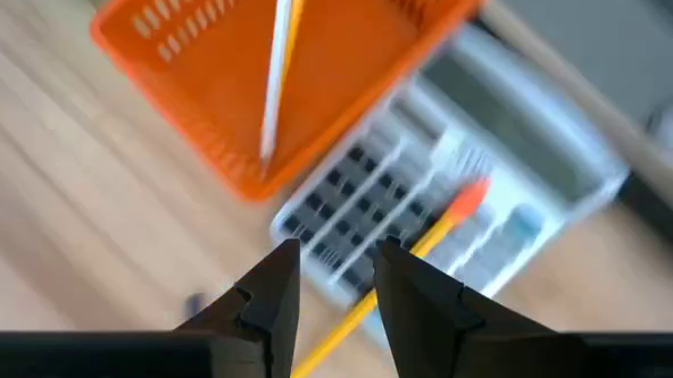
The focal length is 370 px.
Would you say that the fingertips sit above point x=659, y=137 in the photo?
no
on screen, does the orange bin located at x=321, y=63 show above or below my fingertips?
above
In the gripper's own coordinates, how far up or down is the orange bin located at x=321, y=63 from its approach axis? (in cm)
5.0 up
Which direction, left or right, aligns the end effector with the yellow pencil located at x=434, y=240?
right
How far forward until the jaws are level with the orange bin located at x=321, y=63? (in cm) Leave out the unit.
13.3
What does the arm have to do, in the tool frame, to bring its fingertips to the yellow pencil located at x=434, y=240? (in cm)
5.7 to the right, 3.7 down, 7.7 forward
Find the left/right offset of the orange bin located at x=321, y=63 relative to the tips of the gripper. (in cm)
0.2 to the left
